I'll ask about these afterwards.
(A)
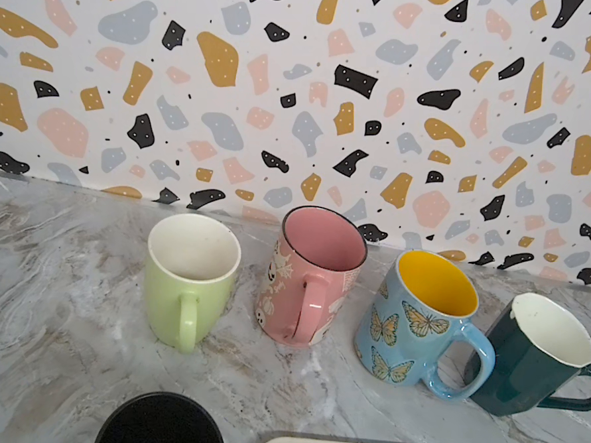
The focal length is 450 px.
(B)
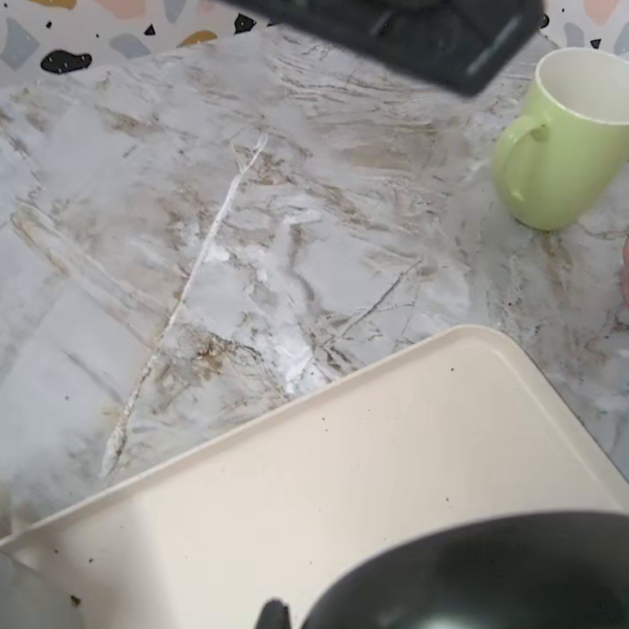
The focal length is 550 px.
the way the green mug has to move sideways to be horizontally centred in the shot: left.
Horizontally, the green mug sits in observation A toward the left.
